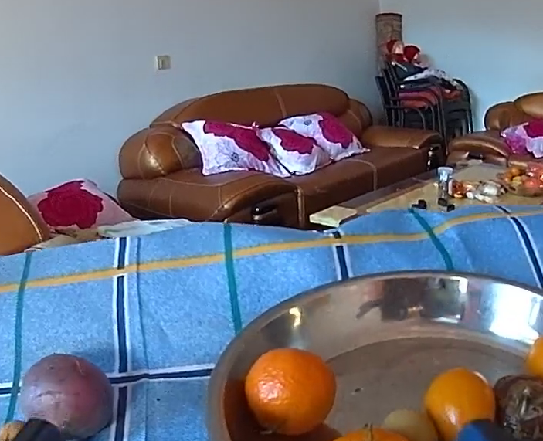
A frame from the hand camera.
Operator: How far does the camera sit from the small yellowish fruit at (x=411, y=431), in metres?
Robot: about 0.189 m
Operator: Please report the distance between the lens and the blue checked cloth at (x=147, y=317). In metres, please.
Robot: about 0.304 m
Operator: Which one is more in the foreground, the steel dish at (x=425, y=293) or the dark wrinkled fruit at (x=526, y=408)?
Robot: the dark wrinkled fruit
Operator: Depth of the purple fruit at (x=66, y=385) from the viewer, in metres?
Robot: about 0.215 m
Operator: What is the depth value of the spot at (x=385, y=201), in metres?
Robot: about 1.775 m
Operator: Which one's nearer, the spot at (x=454, y=412) or the spot at (x=212, y=46)?
Robot: the spot at (x=454, y=412)
Operator: depth of the spot at (x=305, y=401)
In metres, please.
Robot: about 0.214 m
Operator: Tell me the distance between the blue checked cloth at (x=147, y=317) and the purple fruit at (x=66, y=385). In metres, please.
Robot: about 0.093 m
